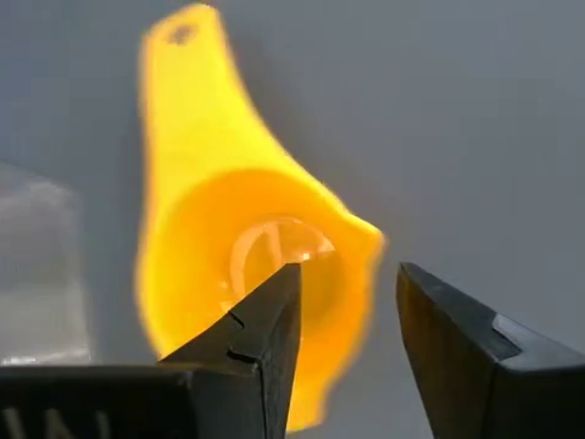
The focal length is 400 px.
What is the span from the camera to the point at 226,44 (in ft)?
0.548

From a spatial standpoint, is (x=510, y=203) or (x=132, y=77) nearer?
(x=510, y=203)

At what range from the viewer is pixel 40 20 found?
0.198 meters

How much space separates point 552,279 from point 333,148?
8.9 cm

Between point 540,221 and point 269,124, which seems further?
point 269,124

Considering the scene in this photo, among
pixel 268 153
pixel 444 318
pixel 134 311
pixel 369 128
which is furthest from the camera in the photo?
pixel 134 311

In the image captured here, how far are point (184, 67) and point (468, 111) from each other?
0.103 meters

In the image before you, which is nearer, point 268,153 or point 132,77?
point 268,153

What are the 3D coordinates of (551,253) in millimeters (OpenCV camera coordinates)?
(87, 11, 126)

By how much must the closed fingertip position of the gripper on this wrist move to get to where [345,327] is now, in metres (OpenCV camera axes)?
(-0.001, 0.016, 0.019)

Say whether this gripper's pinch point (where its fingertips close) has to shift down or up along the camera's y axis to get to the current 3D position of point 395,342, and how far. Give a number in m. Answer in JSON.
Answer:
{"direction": "down", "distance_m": 0.025}

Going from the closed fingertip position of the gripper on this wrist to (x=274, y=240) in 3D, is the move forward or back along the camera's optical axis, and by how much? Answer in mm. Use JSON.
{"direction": "forward", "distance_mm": 29}

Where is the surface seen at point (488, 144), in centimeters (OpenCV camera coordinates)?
(6.9, -2.6, 13.4)

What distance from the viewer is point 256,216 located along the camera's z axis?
0.136 m

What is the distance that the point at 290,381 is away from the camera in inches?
3.52

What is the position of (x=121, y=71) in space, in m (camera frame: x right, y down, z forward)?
(-0.076, -0.066, 0.181)

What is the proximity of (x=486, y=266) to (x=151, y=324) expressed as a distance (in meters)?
0.112

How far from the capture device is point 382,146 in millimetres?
145

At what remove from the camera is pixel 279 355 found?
0.246ft

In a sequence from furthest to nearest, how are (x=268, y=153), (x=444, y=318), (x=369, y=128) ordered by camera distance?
(x=369, y=128) > (x=268, y=153) > (x=444, y=318)

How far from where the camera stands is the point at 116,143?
7.07 inches

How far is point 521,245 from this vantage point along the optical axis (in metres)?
0.129

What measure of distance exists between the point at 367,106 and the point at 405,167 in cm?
2.7

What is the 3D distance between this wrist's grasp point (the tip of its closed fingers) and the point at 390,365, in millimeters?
49

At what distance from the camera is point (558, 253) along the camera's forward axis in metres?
0.126

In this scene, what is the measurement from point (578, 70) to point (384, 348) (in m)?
0.117

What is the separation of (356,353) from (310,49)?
11.8cm
